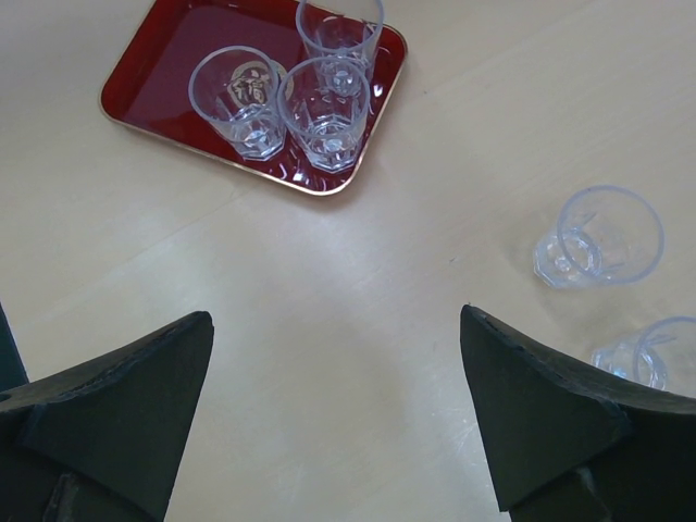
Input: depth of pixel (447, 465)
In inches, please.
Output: It's 11.7 inches away.
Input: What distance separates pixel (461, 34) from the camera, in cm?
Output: The camera is 38.1 centimetres from pixel (461, 34).
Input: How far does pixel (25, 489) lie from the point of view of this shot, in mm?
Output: About 65 millimetres.
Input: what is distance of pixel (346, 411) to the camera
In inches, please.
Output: 12.2 inches.
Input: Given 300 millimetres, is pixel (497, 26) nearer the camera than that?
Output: no
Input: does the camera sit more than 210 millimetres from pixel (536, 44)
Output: yes
